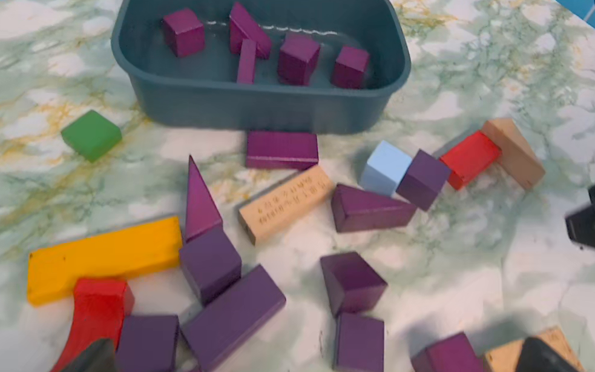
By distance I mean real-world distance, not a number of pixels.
### How far do you reckon the spot at pixel x=528, y=126 is from the spot at pixel x=553, y=69?
I'd say 11.9cm.

### Quick one: the spot at pixel x=183, y=114 nearer the lens than the spot at pixel x=127, y=243? True or false?
false

### Depth to the spot at pixel x=553, y=69, please.
Its depth is about 47.7cm.

### Report the depth value at the spot at pixel x=437, y=332.
Roughly 29.5cm.

### depth of the spot at pixel x=255, y=326
Roughly 26.7cm.

### The spot at pixel x=310, y=67 — depth?
Estimated at 36.9cm.

### What's the distance from my viewpoint to the spot at pixel x=528, y=126?
I'd say 41.7cm.

